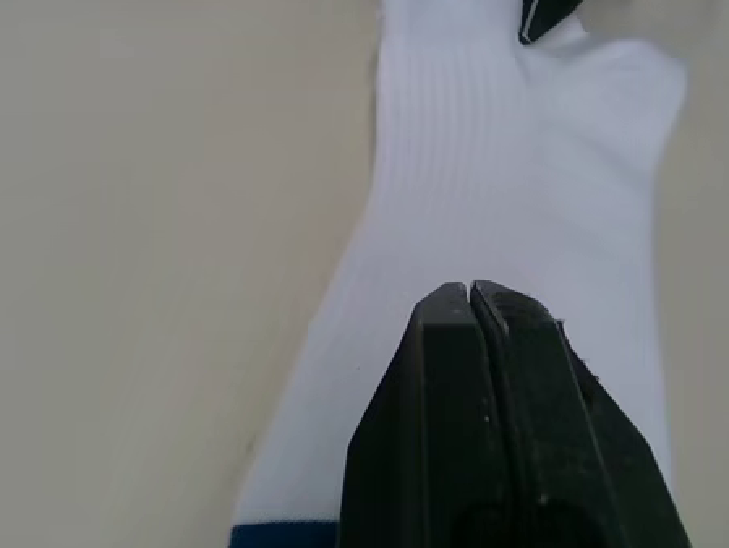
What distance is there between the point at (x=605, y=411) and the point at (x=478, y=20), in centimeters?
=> 16.9 cm
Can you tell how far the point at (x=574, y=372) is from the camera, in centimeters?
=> 6.7 cm
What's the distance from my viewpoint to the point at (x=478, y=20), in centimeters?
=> 20.3 cm
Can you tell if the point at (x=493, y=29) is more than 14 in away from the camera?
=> No
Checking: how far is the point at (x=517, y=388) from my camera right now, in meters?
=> 0.064 m
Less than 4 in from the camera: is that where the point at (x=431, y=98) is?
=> No
